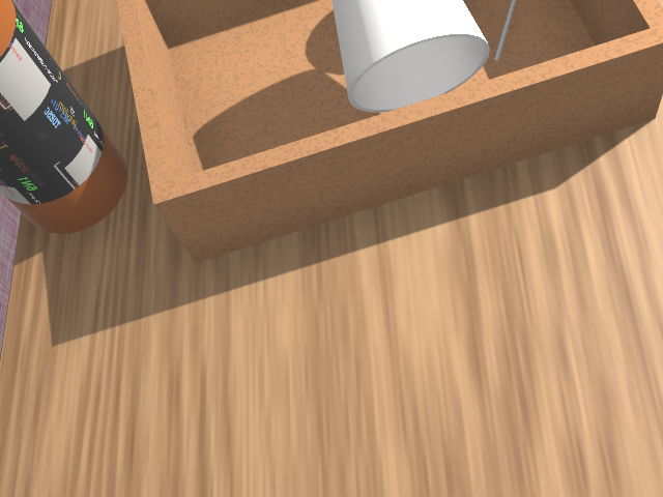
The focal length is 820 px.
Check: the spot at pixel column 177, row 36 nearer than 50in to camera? Yes
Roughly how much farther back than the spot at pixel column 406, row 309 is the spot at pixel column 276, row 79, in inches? 4in
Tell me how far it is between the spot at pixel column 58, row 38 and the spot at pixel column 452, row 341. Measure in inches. 15in
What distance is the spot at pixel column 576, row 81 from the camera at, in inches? 18in
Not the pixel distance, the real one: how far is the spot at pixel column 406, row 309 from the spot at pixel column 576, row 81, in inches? 6in
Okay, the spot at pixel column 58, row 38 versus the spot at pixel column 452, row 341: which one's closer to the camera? The spot at pixel column 452, row 341
